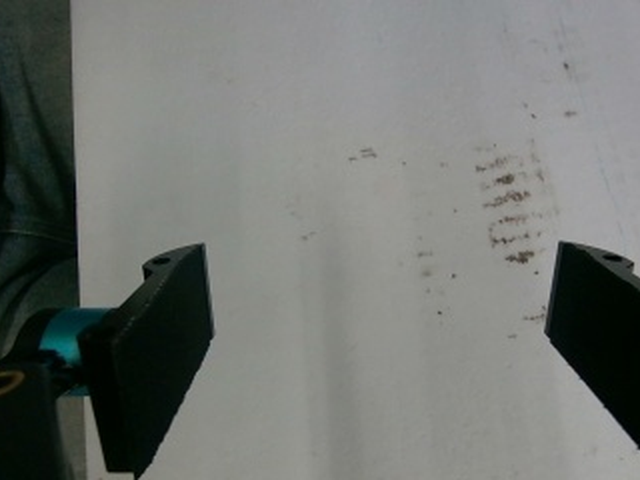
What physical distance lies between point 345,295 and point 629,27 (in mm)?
249

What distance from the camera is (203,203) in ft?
0.790

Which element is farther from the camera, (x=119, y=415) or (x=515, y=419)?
(x=515, y=419)

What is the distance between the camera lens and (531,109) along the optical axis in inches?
10.07

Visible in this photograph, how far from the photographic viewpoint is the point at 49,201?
14.05 inches

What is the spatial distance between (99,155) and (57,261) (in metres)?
0.159

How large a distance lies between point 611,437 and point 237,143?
255 mm

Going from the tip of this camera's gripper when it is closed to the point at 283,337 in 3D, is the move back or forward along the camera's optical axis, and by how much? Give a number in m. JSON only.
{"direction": "forward", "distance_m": 0.116}

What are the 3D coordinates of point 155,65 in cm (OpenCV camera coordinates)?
(-9.6, -10.2, 25.6)

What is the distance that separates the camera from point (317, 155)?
24.7cm

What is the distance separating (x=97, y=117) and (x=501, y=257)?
0.240 m

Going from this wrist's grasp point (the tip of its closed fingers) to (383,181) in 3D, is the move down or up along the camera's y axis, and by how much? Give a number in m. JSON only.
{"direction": "up", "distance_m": 0.040}

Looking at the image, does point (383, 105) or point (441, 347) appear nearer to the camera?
point (441, 347)

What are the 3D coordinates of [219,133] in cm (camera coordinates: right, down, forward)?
(-5.7, -6.1, 24.9)

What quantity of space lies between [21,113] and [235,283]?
262 millimetres

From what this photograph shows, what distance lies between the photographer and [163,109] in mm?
251

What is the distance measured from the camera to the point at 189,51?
0.258 metres

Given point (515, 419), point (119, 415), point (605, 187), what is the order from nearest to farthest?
point (119, 415) → point (515, 419) → point (605, 187)

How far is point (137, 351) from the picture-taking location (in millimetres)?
72

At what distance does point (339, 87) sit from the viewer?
25.5 cm

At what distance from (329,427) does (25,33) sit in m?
0.391

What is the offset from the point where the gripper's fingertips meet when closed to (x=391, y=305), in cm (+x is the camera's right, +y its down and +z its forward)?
(2.6, 2.8, 12.0)

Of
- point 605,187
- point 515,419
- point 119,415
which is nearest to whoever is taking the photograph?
point 119,415

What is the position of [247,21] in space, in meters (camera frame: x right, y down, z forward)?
(-0.044, -0.132, 0.262)

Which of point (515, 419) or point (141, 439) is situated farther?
point (515, 419)

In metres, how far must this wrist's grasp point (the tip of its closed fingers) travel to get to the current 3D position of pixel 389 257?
0.128

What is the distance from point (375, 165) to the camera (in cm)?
24.7
